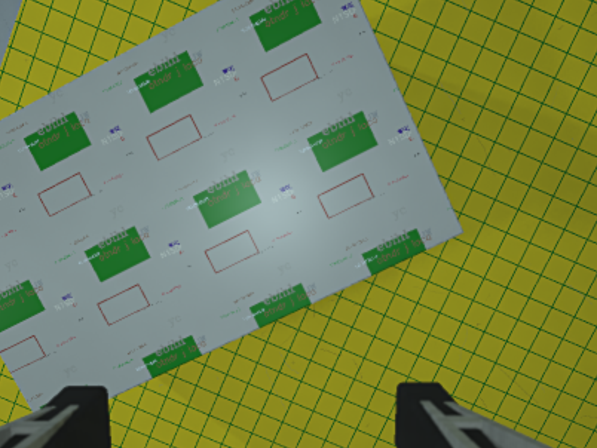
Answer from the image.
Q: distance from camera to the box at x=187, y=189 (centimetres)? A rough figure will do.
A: approximately 15 cm
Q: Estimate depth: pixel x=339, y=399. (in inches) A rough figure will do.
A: approximately 10 in
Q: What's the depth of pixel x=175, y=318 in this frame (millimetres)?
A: approximately 157 mm
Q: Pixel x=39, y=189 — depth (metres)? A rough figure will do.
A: approximately 0.15 m
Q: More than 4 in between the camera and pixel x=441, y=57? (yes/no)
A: yes
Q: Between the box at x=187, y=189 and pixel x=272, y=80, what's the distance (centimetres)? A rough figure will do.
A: approximately 5 cm
